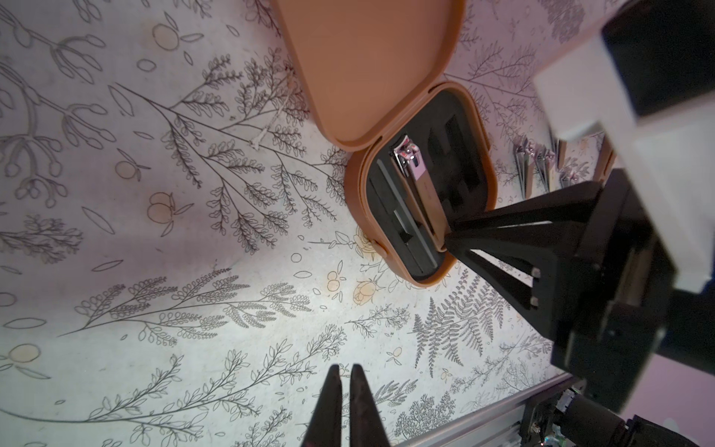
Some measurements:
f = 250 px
camera range to pixel [337, 51] (cm) = 11
pixel [588, 177] depth value (cm) = 29
pixel [123, 83] distance from lens (cm) = 10
pixel [283, 297] camera depth (cm) = 15
pixel [536, 388] camera range (cm) = 34
distance from pixel [588, 177] to pixel [536, 388] (cm) = 27
3D dist pixel [283, 297] to pixel [123, 83] (cm) = 11
